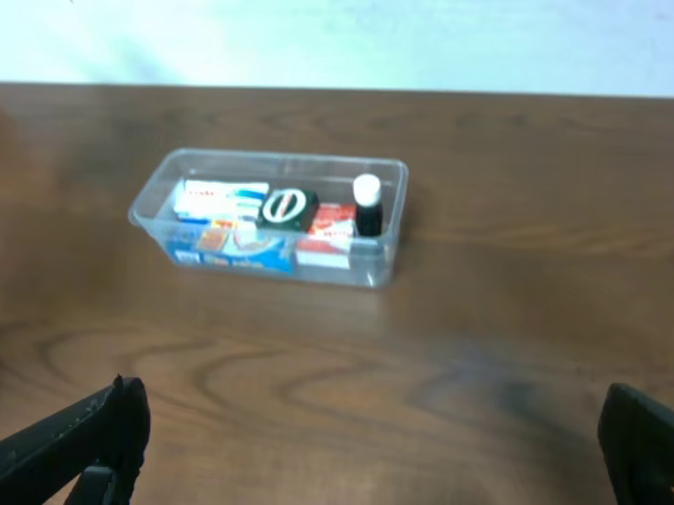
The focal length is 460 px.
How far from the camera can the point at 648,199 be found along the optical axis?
573mm

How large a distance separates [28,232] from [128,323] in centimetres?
26.8

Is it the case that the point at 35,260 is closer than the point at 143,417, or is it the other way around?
the point at 143,417

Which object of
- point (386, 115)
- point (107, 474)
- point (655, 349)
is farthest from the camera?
point (386, 115)

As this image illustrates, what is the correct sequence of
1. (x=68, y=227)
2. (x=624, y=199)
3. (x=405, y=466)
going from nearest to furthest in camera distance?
(x=405, y=466) → (x=624, y=199) → (x=68, y=227)

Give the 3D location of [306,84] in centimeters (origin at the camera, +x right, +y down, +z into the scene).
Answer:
(-5.4, -31.0, 84.7)

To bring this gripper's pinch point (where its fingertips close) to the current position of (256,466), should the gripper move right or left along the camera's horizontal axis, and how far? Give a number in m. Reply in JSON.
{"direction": "left", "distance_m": 0.084}

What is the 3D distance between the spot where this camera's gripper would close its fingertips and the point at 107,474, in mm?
50

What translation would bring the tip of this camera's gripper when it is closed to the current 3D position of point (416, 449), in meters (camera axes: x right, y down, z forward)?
(0.068, 0.153, 0.332)

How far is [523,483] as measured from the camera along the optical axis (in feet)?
1.291

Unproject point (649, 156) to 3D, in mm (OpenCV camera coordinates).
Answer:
(454, -140, 623)

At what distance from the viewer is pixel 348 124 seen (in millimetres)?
766

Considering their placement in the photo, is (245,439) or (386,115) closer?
(245,439)

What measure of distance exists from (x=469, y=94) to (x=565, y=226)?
0.324 meters

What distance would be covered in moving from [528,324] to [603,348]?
0.256ft

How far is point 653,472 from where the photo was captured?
0.247ft

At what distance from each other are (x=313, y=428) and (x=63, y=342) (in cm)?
32.9

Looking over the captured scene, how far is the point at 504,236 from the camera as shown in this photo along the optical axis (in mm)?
570

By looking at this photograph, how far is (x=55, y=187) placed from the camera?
76.7cm

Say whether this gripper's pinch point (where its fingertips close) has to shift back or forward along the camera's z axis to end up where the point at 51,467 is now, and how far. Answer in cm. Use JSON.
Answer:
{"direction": "back", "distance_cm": 2.4}

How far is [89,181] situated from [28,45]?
0.391 metres

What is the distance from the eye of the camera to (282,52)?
0.805 metres

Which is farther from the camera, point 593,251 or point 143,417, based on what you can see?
point 593,251

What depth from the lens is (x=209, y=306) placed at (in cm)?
57.0

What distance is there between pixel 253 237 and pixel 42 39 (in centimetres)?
72.6

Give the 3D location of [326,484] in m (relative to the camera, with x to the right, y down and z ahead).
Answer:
(-0.009, 0.214, 0.421)

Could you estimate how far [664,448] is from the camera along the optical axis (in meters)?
0.072
